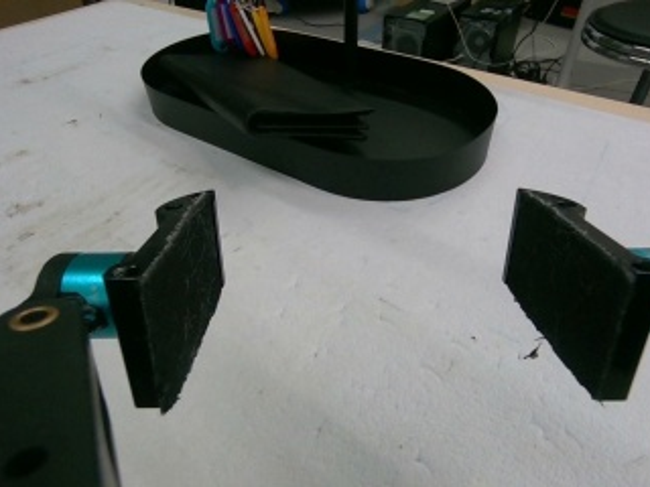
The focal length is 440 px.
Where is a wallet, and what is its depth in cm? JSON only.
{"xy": [279, 102], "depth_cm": 27.5}
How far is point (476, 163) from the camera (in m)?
0.280
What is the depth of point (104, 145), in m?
0.330
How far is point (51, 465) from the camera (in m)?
0.046
